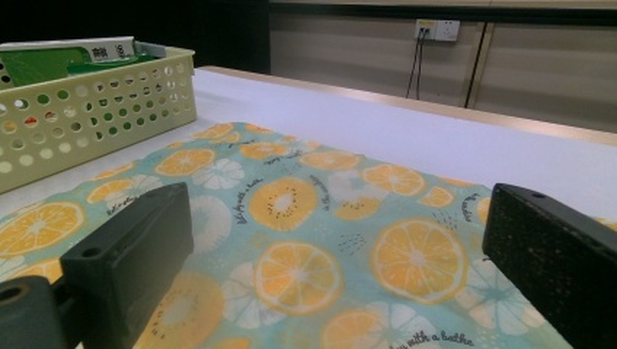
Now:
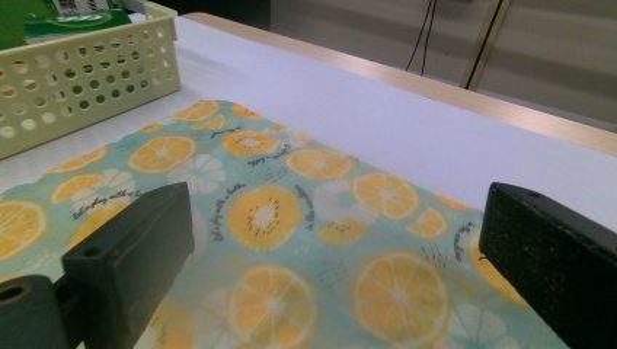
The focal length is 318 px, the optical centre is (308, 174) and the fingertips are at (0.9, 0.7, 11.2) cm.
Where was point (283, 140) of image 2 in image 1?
[294, 147]
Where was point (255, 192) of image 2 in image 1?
[273, 184]
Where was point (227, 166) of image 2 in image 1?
[245, 166]
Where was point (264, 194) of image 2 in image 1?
[281, 185]
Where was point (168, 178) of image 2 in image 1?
[192, 178]
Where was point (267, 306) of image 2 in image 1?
[291, 274]
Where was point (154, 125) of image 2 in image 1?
[176, 143]
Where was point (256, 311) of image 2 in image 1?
[282, 280]
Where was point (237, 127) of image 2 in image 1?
[252, 140]
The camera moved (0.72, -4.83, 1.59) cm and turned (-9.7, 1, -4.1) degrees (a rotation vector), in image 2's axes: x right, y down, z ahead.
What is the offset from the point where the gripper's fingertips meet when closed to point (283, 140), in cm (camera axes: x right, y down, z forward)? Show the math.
In image 1: (294, 147)
Lens distortion: small
Corrected for the turn = (294, 147) rotated by (9.7, -1, 4.1) degrees = (292, 90)
Shift in y = 90 − 140 = -50 px
Pixels from centre = 90 − 174 = -84 px
Depth = (focal length × move down − pixels from centre × move ahead) / shift = (318 × (-4.83) − (-84) × 1.59) / (-50) = (-1535.94 − (-133.56)) / (-50) = -1402.38 / (-50) = 28.0 cm
Right of the camera = (x − centre x) × depth / focal length = (283 − 308) × 28.0 / 318 = -2.2 cm
Down from the camera = (y − centre y) × depth / focal length = (140 − 174) × 28.0 / 318 = -3.0 cm
Offset = (right, down, depth) − fingertips = (-2.2, -3.0, 28.0) − (0.9, 0.7, 11.2) = (-3.1, -3.7, 16.8) cm
If I closed now, would that point be between the fingertips? no
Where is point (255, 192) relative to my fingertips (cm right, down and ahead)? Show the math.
In image 1: (273, 184)
Lens distortion: small
Corrected for the turn = (273, 184) rotated by (9.7, -1, 4.1) degrees = (268, 127)
Shift in y = 127 − 192 = -65 px
Pixels from centre = 127 − 174 = -47 px
Depth = (focal length × move down − pixels from centre × move ahead) / shift = (318 × (-4.83) − (-47) × 1.59) / (-65) = (-1535.94 − (-74.73)) / (-65) = -1461.21 / (-65) = 22.5 cm
Right of the camera = (x − centre x) × depth / focal length = (255 − 308) × 22.5 / 318 = -3.8 cm
Down from the camera = (y − centre y) × depth / focal length = (192 − 174) × 22.5 / 318 = 1.3 cm
Offset = (right, down, depth) − fingertips = (-3.8, 1.3, 22.5) − (0.9, 0.7, 11.2) = (-4.7, 0.6, 11.3) cm
If I closed now, would that point be between the fingertips? no
